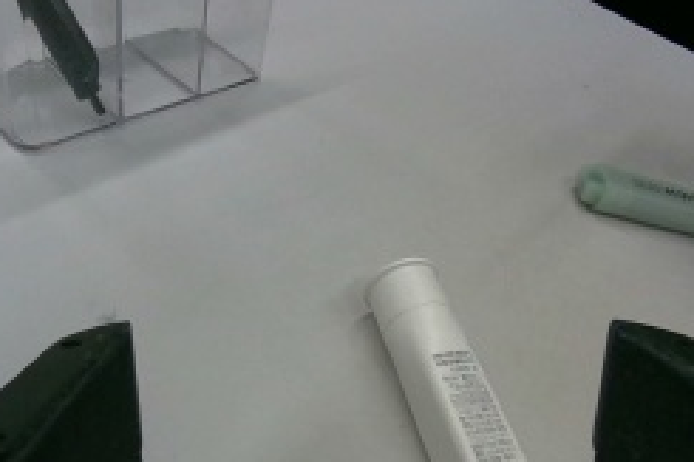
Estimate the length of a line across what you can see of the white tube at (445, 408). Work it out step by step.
Real size ≈ 2.3 cm
Opposite edges: (417, 421), (489, 388)
Size in pixels = sqrt((489 - 417)^2 + (421 - 388)^2) = 79 px
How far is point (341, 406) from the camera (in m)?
0.188
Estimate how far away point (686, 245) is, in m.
0.291
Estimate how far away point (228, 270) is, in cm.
21.6
